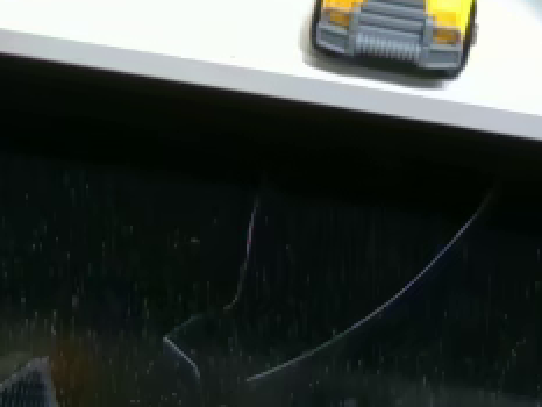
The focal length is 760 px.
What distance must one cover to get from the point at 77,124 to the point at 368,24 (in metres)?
0.213

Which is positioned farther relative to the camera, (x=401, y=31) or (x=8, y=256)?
(x=8, y=256)

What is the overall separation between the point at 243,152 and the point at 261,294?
4.32 inches

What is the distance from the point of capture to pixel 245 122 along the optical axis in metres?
0.440

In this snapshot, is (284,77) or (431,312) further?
(431,312)

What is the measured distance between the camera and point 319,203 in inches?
15.05

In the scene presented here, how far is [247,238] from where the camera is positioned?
0.360 metres

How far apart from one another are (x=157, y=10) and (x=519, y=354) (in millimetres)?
211

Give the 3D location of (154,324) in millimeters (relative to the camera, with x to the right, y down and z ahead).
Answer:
(-45, 48, 313)

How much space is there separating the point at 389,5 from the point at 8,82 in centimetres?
27.9

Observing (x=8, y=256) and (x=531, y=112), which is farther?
(x=8, y=256)

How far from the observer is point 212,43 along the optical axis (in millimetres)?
305

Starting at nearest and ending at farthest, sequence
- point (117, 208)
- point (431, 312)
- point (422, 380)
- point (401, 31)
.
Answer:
point (401, 31)
point (422, 380)
point (431, 312)
point (117, 208)

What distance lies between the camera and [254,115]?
44.7cm

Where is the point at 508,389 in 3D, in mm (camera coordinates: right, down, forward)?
(94, 74, 291)

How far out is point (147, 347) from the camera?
0.303 meters

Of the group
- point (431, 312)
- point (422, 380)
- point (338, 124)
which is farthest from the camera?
point (338, 124)

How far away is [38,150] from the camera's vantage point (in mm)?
408

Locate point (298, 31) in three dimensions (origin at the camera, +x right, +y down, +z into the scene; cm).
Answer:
(1.3, -7.3, 31.9)

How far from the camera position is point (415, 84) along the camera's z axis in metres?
0.290

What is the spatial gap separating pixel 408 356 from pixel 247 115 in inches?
7.70

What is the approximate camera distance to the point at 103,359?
298 mm

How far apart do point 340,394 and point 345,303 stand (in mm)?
49
